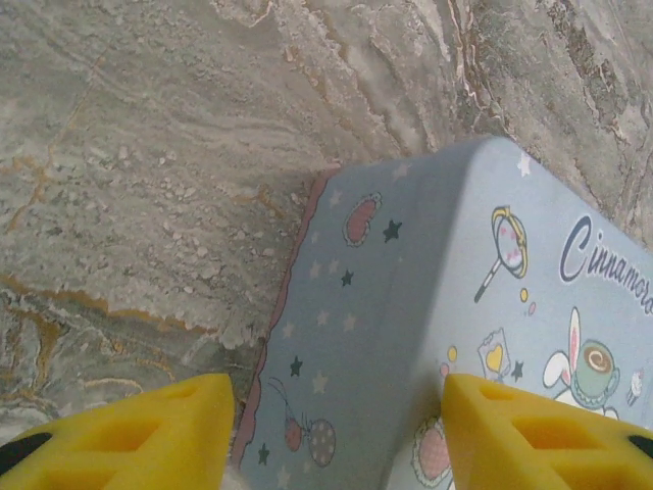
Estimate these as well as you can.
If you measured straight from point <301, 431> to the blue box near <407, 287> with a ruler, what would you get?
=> 5.7 cm
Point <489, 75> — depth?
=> 21.2 cm
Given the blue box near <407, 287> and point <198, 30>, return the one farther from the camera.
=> Point <198, 30>
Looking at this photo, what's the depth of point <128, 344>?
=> 12.4 cm
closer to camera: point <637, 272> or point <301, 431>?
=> Point <301, 431>
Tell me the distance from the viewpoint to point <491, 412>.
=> 7.3 cm
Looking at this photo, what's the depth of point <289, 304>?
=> 14.5 cm
